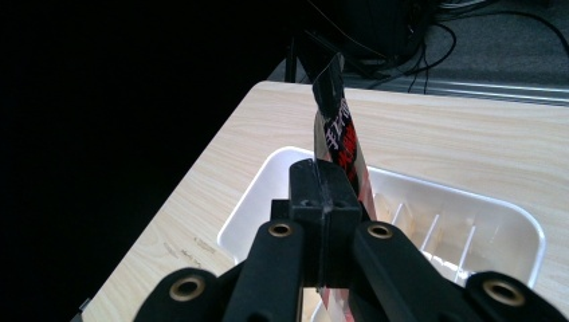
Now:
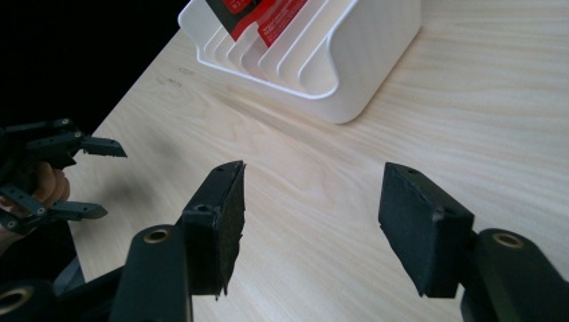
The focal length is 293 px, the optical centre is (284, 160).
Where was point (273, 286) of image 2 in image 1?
out of view
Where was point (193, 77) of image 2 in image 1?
[215, 257]
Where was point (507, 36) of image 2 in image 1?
out of view
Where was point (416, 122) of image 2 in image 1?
out of view
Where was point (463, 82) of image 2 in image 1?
out of view
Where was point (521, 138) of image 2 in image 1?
out of view
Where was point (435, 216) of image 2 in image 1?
on the gripper
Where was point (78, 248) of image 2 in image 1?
out of view
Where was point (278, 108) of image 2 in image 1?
out of view
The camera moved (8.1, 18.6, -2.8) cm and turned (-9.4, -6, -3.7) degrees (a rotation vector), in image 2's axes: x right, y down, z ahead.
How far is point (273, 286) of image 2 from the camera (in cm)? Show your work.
In image 1: out of view, so can't triangulate
Estimated depth: about 22.1 cm
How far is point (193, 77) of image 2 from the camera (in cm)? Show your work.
In image 1: (215, 257)
Lens distortion: small
With the camera's turn undone = (215, 257) rotated by (9.4, 6, 3.7) degrees = (244, 201)
Disparity in y = 201 - 77 = 124 px
Pixels from centre = 201 - 160 = 41 px
Depth = (focal length * move down - pixels from centre * move ahead) / disparity = (293 * 18.6 - 41 * (-2.8)) / 124 = (5449.8 - (-114.8)) / 124 = 5564.6 / 124 = 44.9 cm
